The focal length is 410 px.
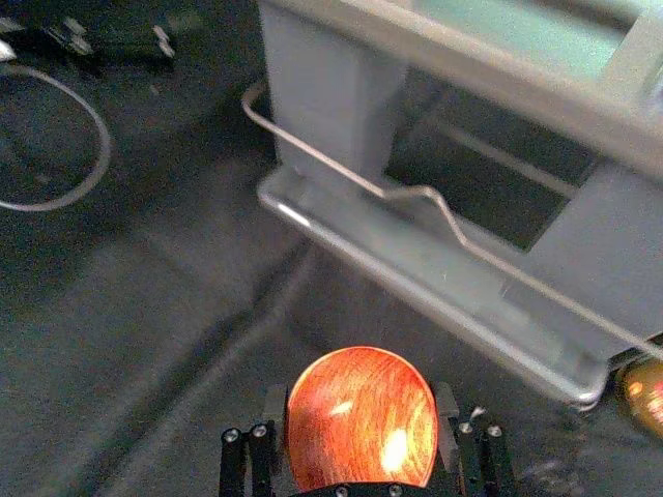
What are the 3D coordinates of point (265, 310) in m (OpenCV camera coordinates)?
(-0.039, 0.036, 0.243)

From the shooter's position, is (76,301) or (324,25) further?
(76,301)

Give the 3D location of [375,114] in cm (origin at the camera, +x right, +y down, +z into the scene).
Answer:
(2.1, -6.3, 19.1)

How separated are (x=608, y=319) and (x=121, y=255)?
10.42 inches

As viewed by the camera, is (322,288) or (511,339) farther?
(322,288)

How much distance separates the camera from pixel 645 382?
20.4cm

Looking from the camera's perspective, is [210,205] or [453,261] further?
[210,205]

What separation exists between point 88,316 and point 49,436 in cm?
6.4

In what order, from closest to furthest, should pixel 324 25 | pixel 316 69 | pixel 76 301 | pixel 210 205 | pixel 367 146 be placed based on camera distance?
pixel 324 25, pixel 316 69, pixel 367 146, pixel 76 301, pixel 210 205

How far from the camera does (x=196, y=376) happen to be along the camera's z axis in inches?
8.72

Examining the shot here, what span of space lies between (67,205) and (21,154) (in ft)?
0.217

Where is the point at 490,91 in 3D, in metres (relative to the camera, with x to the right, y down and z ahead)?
(0.048, -0.048, 0.122)

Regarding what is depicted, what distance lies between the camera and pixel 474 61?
0.390ft

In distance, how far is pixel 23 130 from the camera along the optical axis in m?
0.307

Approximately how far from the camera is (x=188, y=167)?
0.963 feet

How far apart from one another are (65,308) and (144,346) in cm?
5.5

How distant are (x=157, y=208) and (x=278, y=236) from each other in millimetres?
85

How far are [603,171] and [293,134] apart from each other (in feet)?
0.469

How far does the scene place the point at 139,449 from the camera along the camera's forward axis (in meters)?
0.203

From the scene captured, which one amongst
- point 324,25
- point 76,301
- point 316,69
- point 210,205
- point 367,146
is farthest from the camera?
point 210,205

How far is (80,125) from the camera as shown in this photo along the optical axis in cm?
31.1

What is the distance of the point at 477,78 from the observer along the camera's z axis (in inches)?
4.79

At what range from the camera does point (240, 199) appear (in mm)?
281
